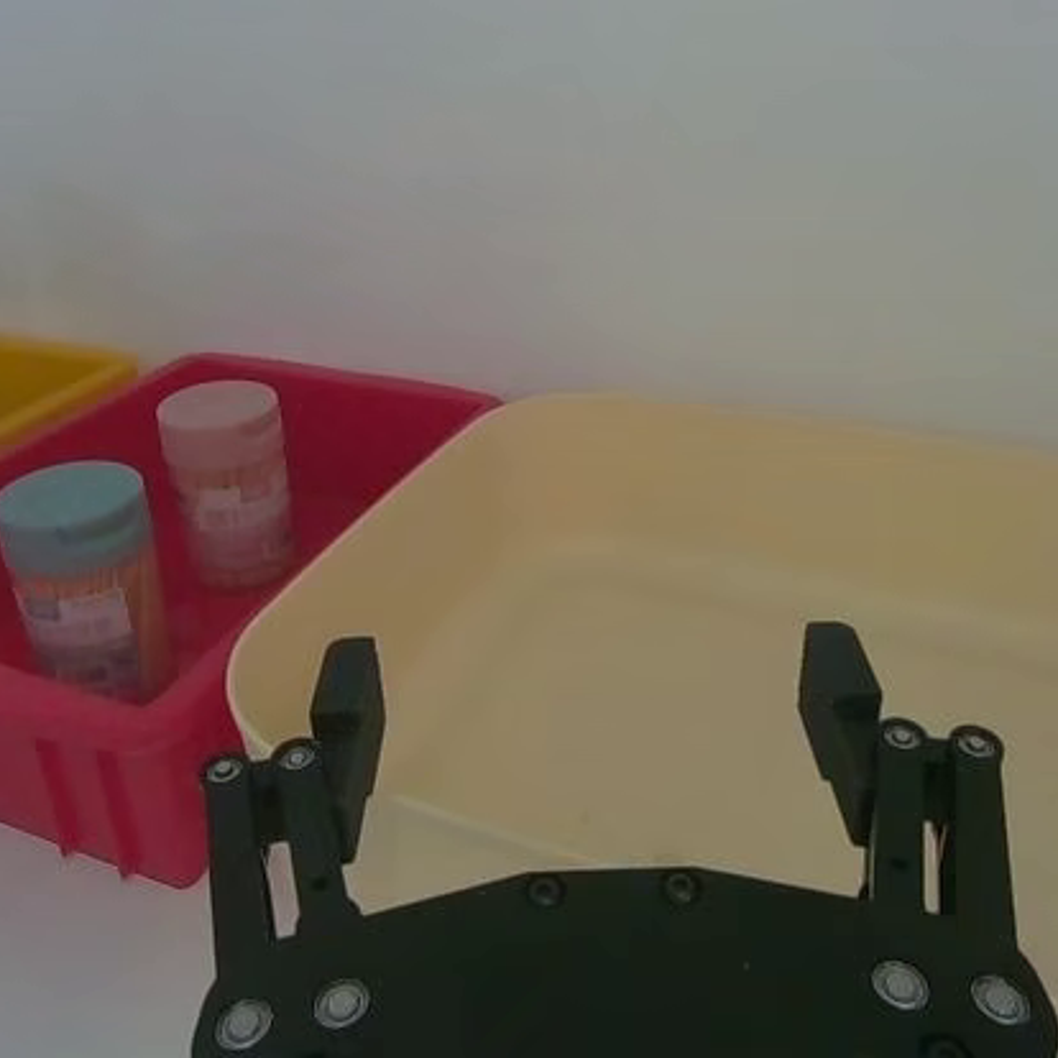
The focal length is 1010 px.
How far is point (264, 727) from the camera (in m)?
0.277
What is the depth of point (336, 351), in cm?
51.0
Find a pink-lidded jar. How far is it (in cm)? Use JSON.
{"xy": [221, 425], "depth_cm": 40.6}
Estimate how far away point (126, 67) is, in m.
0.478
